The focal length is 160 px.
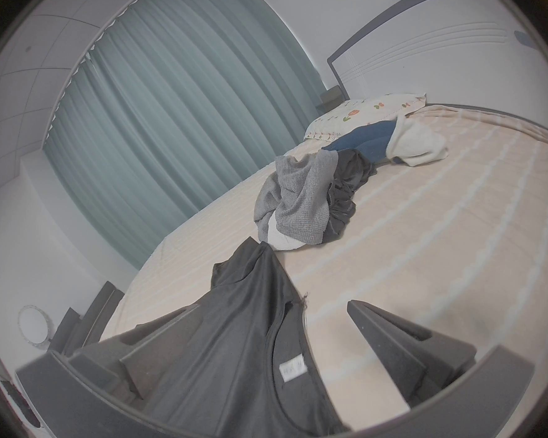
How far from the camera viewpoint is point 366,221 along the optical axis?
262 mm

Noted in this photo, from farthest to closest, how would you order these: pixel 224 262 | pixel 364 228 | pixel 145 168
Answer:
pixel 145 168 → pixel 224 262 → pixel 364 228

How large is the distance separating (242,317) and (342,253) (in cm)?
19.2

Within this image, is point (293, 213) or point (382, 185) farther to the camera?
point (382, 185)

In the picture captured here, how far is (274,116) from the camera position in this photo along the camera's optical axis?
126.0 cm

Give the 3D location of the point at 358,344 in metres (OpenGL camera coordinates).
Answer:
(0.093, -0.135, -0.134)

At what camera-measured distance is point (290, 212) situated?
27.2cm

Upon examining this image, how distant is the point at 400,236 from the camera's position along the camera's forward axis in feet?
0.66

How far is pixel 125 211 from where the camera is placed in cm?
151.4

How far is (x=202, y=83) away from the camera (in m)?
1.05

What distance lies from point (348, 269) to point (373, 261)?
3.7 cm

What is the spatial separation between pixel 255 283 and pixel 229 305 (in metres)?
0.07

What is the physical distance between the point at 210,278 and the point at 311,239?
293 mm

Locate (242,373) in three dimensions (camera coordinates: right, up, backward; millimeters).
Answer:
(-41, -204, -157)

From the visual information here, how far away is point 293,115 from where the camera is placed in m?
1.30

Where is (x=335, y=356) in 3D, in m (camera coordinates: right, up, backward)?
(0.069, -0.150, -0.135)

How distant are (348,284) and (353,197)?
0.676ft

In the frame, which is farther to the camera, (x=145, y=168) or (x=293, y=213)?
(x=145, y=168)

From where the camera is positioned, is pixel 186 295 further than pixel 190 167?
No

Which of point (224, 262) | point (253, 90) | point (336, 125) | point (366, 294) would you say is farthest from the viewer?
point (253, 90)

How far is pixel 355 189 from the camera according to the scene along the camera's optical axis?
0.34 metres

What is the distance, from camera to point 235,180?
58.94 inches

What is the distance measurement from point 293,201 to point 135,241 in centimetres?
240.5
